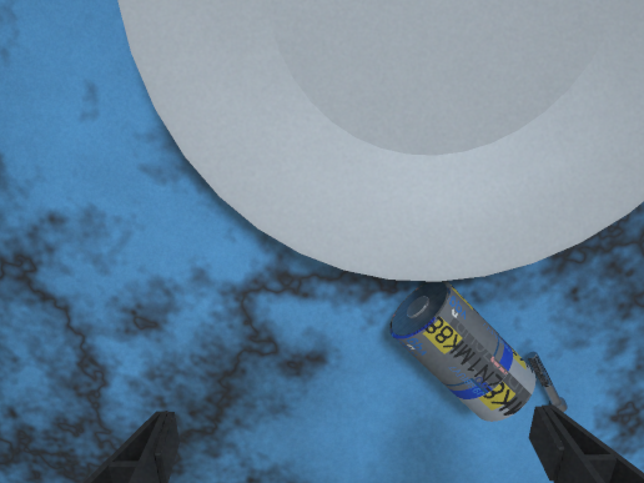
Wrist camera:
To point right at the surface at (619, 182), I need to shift 105 mm right and 44 mm up.
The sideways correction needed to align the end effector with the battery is 51 mm right.
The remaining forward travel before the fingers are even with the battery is 71 mm.
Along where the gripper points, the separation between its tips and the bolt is 96 mm.
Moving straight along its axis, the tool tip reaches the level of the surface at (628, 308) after 103 mm.
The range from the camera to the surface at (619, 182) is 214 mm.
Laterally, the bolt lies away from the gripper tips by 101 mm right.
